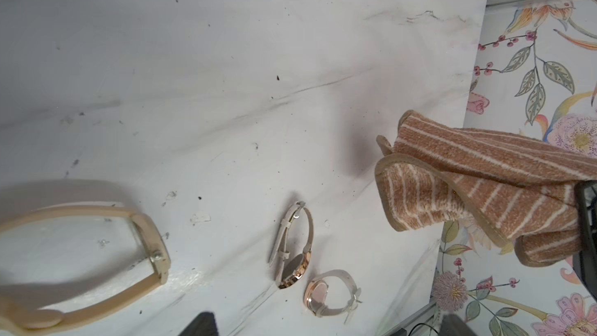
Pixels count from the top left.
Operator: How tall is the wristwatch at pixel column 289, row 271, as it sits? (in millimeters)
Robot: 25 mm
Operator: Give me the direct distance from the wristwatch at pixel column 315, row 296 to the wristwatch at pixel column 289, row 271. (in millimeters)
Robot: 62 mm
